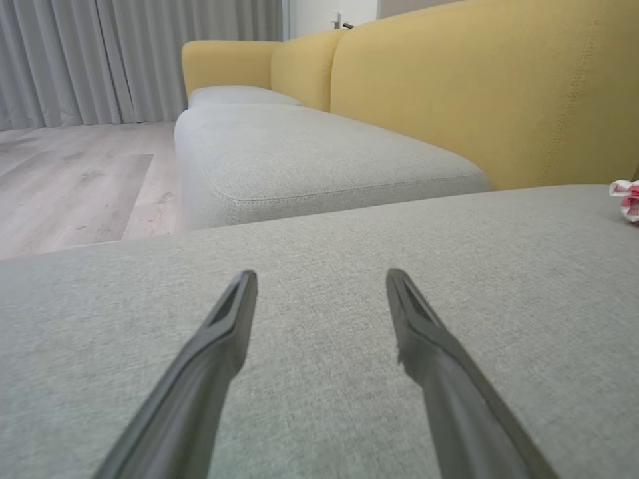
The actual distance between the spot at [182, 322] and the spot at [91, 235] is close to 1117 millimetres.
The spot at [137, 111] sits 3044 millimetres from the camera.
Relative to the camera, the spot at [91, 235] sits at a depth of 1054 millimetres.
When the spot at [271, 241] and the spot at [182, 322] are compared by camera distance, the farther is the spot at [271, 241].
Of the two, the spot at [613, 254] and the spot at [4, 217], the farther is the spot at [4, 217].
Looking through the camera, the spot at [42, 372] is about 138 millimetres away.
Going straight from the spot at [42, 372] to the spot at [137, 111] covers 3536 millimetres.
